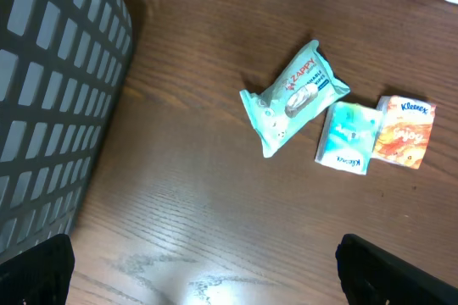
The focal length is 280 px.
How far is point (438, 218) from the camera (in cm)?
32.6
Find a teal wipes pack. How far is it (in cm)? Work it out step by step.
Pixel: (306, 89)
Edge pixels: (253, 126), (332, 69)
Size in the image = √((332 - 253)² + (126 - 69)²) = 97 px
True size ≈ 10.4 cm
Distance from the camera = focal length · true size / size in the image = 280 · 10.4 / 97 = 30.0 cm
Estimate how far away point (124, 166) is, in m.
0.354
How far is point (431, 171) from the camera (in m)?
0.325
